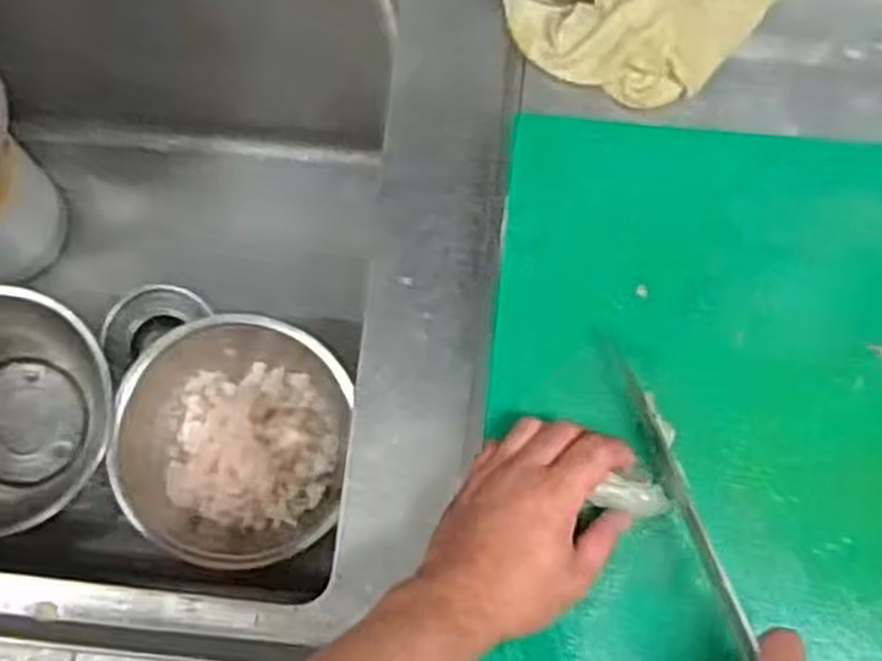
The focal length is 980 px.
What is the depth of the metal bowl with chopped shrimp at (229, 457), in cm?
97.0
